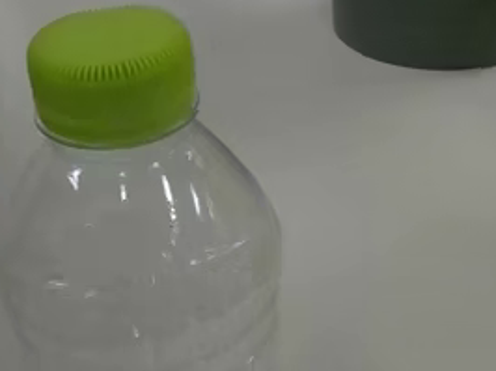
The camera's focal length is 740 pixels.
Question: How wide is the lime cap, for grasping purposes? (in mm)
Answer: 29

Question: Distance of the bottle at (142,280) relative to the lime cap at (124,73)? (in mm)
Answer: 39

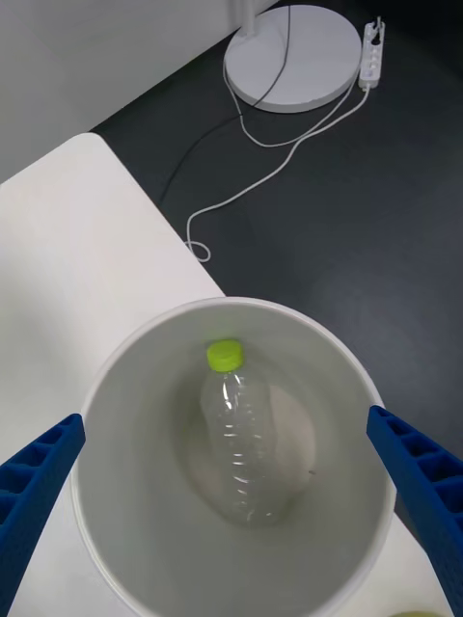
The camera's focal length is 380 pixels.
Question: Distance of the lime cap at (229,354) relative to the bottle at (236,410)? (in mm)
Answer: 59

